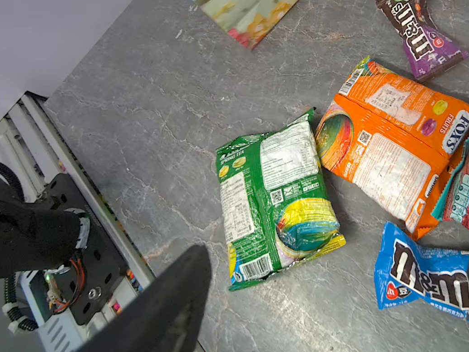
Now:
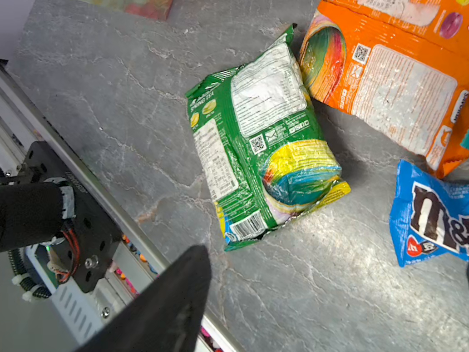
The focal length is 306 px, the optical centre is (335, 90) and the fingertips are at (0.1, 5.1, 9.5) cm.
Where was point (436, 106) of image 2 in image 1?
[415, 183]
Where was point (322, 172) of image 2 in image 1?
[324, 226]
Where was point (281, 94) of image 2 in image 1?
[300, 160]
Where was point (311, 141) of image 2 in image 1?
[319, 199]
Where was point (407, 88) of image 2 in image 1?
[395, 168]
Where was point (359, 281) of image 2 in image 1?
[343, 326]
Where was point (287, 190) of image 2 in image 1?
[295, 237]
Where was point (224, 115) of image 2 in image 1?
[252, 170]
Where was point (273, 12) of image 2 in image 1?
[297, 95]
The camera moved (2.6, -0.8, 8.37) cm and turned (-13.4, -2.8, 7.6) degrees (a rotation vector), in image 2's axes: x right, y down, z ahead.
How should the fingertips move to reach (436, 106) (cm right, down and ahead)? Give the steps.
Match in image 1: (415, 183)
Lens distortion: small
Corrected for the turn = (415, 183) rotated by (13.4, 2.8, -7.6) degrees = (435, 98)
Shift in y = 98 - 106 = -8 px, too small to triangulate
Estimated depth ≈ 19.9 cm
Right of the camera = (x - centre x) * depth / focal length = (436 - 335) * 19.9 / 306 = 6.6 cm
Down from the camera = (y - centre y) * depth / focal length = (106 - 90) * 19.9 / 306 = 1.0 cm
Offset = (right, down, depth) - fingertips = (6.6, 1.0, 19.9) - (0.1, 5.1, 9.5) = (6.5, -4.1, 10.4) cm
Between the fingers? no
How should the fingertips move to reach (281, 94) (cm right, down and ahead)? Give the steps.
Match in image 1: (300, 160)
Lens distortion: small
Corrected for the turn = (300, 160) rotated by (13.4, 2.8, -7.6) degrees = (320, 90)
Shift in x = 320 - 281 = 39 px
Pixels from centre = 320 - 335 = -15 px
Depth = (focal length * move right - pixels from centre * move ahead) / shift = (306 * 2.6 - (-15) * 8.37) / 39 = (795.6 - (-125.55)) / 39 = 921.15 / 39 = 23.6 cm
Right of the camera = (x - centre x) * depth / focal length = (281 - 335) * 23.6 / 306 = -4.2 cm
Down from the camera = (y - centre y) * depth / focal length = (94 - 90) * 23.6 / 306 = 0.3 cm
Offset = (right, down, depth) - fingertips = (-4.2, 0.3, 23.6) - (0.1, 5.1, 9.5) = (-4.3, -4.8, 14.1) cm
Between the fingers? no
